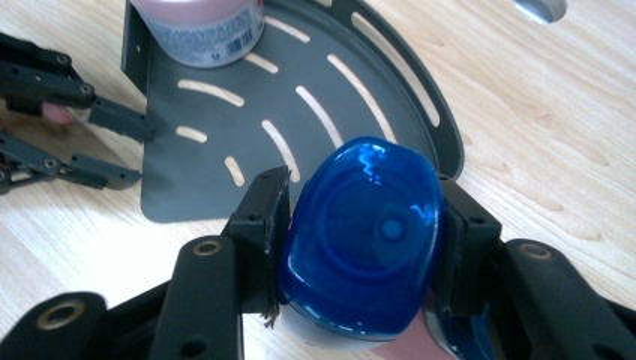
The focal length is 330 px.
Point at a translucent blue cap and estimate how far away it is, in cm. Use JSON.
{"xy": [359, 255], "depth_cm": 8.0}
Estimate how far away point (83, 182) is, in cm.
19.9
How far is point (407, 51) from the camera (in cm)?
23.4
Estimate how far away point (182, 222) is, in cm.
23.0
